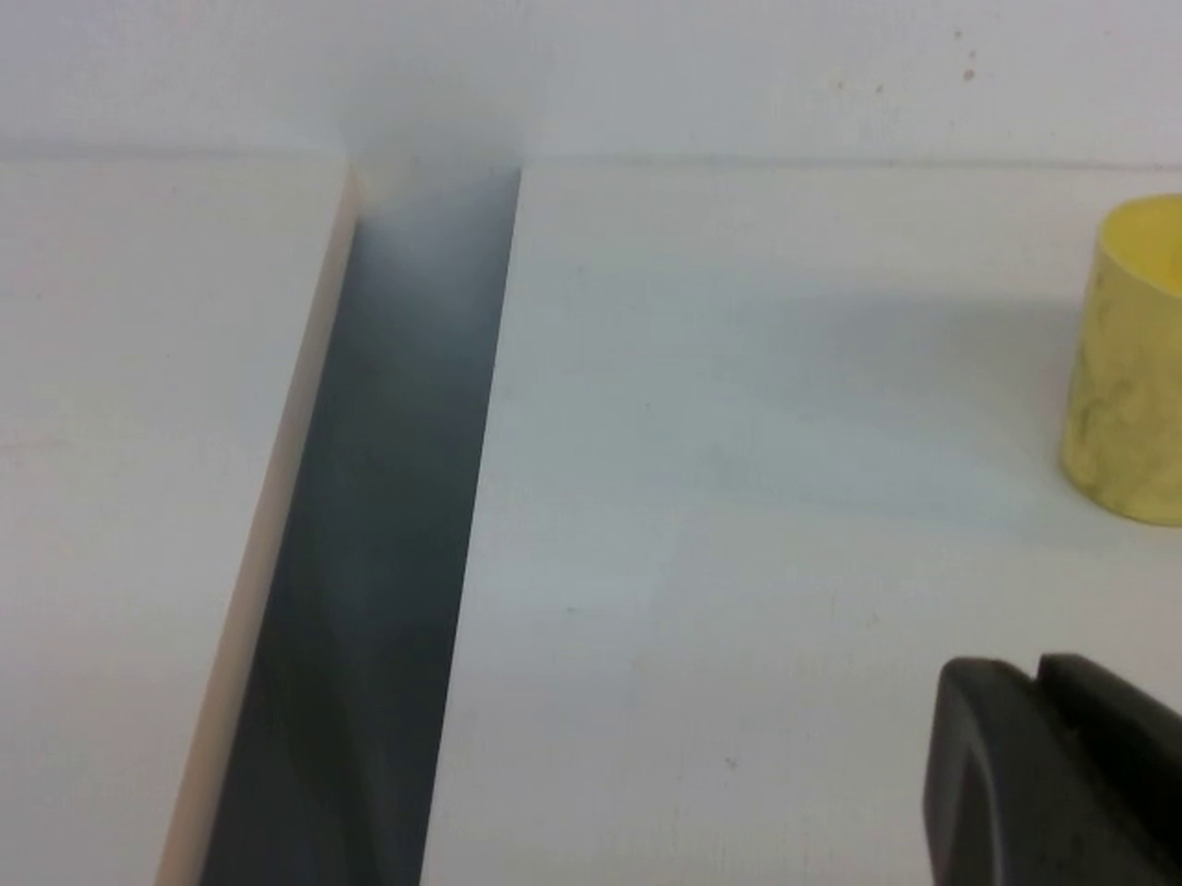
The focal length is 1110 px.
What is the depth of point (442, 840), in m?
0.276
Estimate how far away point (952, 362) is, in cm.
43.8
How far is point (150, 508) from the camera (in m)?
0.370
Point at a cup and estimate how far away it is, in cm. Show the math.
Pixel: (1127, 360)
Opposite edges: (1121, 205), (1121, 514)
Span in the image = 514 - 205 = 309 px
True span ≈ 9.8 cm
Distance from the camera = focal length × true span / span in the image = 1110 × 9.8 / 309 = 35.2 cm
